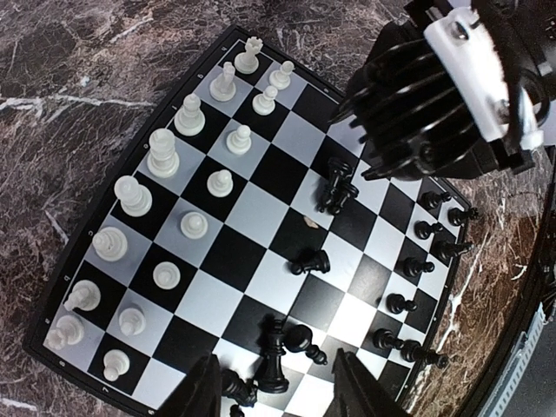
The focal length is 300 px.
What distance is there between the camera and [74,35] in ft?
0.591

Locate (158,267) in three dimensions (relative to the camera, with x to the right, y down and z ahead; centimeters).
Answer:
(-6.4, 3.3, 16.0)

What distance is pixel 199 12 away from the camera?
21.7cm

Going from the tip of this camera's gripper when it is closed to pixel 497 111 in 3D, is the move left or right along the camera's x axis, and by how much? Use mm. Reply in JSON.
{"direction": "right", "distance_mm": 59}

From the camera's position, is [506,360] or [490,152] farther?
[506,360]

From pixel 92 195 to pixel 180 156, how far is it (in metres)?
0.066

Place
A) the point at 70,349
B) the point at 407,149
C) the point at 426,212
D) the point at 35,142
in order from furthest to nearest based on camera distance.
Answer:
the point at 426,212, the point at 35,142, the point at 70,349, the point at 407,149

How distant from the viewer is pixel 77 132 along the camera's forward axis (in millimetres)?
174

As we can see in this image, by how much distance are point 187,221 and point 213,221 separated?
17 mm

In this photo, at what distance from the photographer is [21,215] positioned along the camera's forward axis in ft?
0.505

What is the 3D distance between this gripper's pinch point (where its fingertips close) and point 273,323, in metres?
0.082

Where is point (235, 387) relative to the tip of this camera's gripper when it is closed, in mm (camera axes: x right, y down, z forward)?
(-23, 49, 60)

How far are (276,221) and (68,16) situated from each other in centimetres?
25.3

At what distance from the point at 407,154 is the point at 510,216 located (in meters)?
0.373

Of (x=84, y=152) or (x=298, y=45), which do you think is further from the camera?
(x=298, y=45)

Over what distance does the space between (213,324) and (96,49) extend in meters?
0.222

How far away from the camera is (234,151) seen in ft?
0.608

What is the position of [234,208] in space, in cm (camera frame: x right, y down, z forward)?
(-2.2, -0.1, 18.4)

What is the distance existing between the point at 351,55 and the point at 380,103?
9.22 inches

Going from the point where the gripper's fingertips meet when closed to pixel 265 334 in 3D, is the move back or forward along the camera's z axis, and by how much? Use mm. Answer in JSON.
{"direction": "forward", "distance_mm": 85}

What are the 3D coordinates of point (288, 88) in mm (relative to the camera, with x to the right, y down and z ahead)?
(14, -91, 210)

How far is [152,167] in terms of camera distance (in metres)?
0.163

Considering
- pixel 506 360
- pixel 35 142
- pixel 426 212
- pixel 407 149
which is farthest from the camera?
pixel 506 360

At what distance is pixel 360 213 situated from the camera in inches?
8.32

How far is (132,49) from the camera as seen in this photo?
0.638 ft

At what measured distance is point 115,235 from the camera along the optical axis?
0.498ft

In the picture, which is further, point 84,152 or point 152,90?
point 152,90
